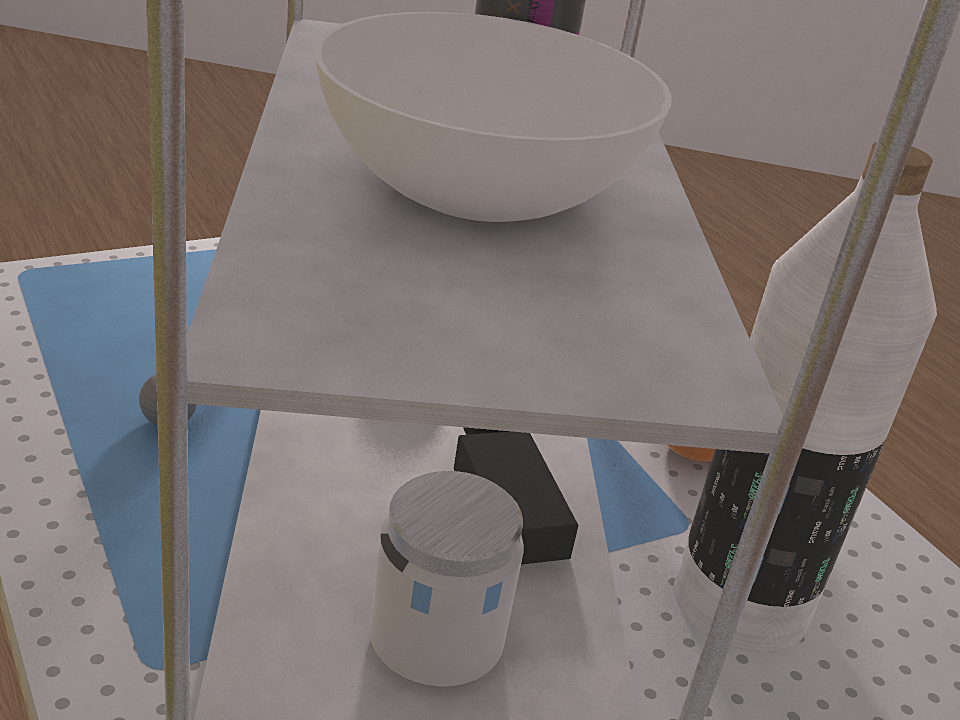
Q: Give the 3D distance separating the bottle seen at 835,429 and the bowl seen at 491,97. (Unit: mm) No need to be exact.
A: Roughly 264 mm in a straight line.
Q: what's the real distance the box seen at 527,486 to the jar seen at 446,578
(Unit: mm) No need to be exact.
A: Looks like 164 mm.
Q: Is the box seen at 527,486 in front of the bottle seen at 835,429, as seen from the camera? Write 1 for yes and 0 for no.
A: 0
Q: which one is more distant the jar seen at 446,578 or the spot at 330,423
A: That would be the spot at 330,423.
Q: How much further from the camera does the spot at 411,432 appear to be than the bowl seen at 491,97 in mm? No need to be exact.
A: My estimate is 173 mm.
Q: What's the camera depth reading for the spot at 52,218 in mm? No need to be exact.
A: Around 2748 mm.
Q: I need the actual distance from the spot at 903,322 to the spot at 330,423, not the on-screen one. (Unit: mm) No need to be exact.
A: About 407 mm.
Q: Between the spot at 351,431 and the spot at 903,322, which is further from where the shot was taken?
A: That's the spot at 351,431.
